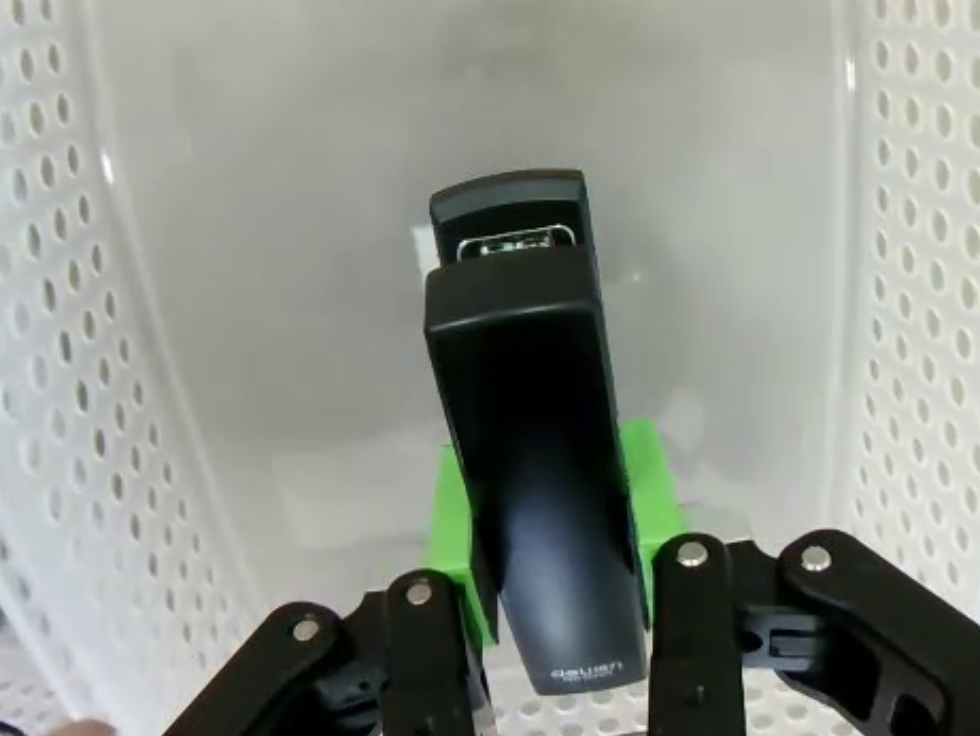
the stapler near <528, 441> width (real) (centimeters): 2.6
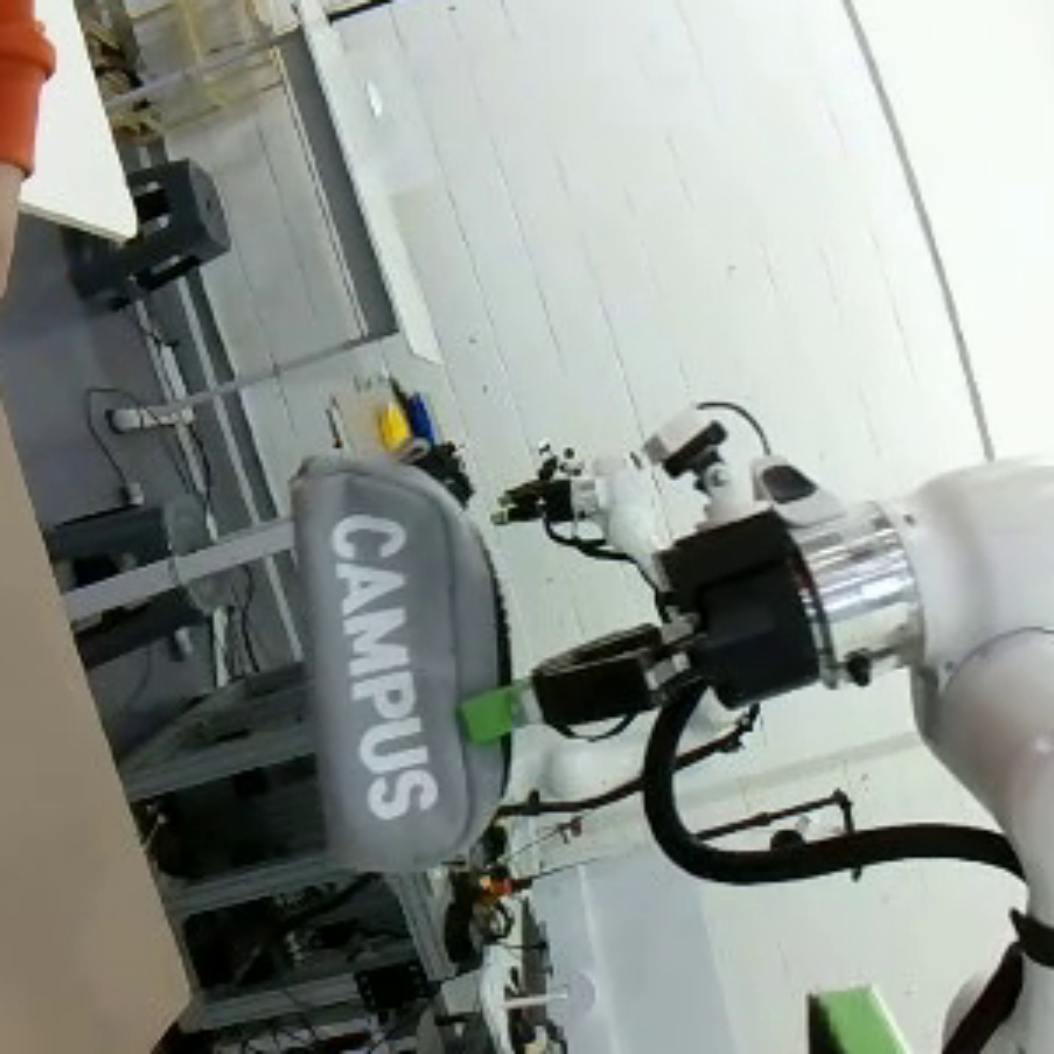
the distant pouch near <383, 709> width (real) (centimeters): 10.2
